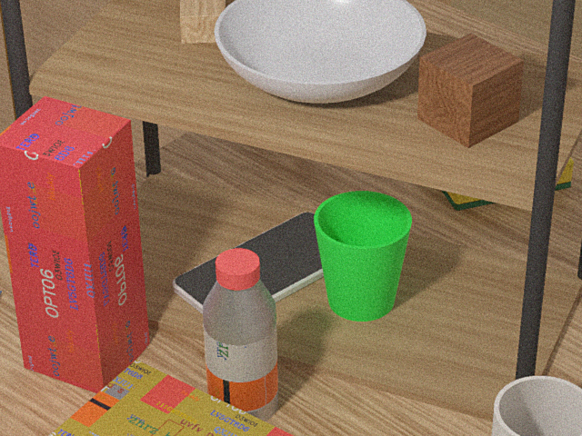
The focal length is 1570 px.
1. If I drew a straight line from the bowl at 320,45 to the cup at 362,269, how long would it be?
170 millimetres.
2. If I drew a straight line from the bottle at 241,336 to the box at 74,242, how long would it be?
133 millimetres.
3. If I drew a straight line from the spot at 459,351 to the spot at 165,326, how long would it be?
228 millimetres.
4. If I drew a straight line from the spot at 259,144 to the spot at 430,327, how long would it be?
229 millimetres.
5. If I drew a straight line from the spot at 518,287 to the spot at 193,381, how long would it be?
274 millimetres.
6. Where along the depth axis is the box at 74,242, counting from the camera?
1085 millimetres.
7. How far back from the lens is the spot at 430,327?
1214 millimetres.
